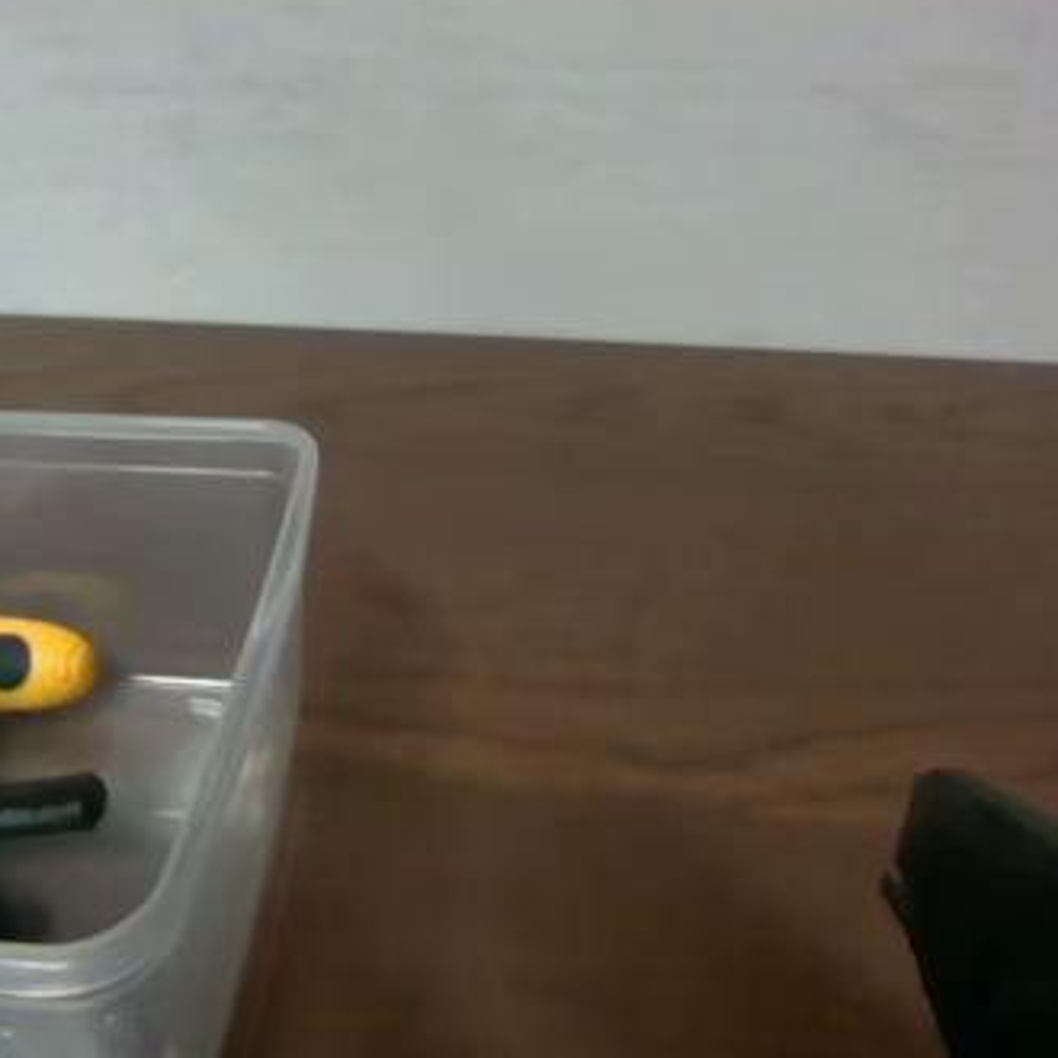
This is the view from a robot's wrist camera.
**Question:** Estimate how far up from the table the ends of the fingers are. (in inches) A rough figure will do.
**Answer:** The tips are 7 inches up.

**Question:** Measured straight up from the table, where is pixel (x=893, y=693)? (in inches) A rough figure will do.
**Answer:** It's 0 inches up.

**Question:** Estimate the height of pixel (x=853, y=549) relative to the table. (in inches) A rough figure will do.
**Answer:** Its height is 0 inches.

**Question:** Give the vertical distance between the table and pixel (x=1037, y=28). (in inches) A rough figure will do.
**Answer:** It's 7 inches up.

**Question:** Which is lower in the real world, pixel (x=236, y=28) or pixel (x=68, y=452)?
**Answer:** Pixel (x=68, y=452) is lower.

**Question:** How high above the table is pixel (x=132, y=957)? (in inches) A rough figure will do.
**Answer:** Its height is 4 inches.

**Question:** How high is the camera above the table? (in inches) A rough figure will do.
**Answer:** It's 10 inches up.

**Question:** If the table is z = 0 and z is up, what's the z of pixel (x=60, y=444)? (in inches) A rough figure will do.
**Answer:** It's 4 inches up.

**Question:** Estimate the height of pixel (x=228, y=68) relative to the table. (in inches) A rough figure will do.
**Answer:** It's 6 inches up.

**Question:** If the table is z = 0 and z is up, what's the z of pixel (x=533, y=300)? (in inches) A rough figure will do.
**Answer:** It's 1 inch up.

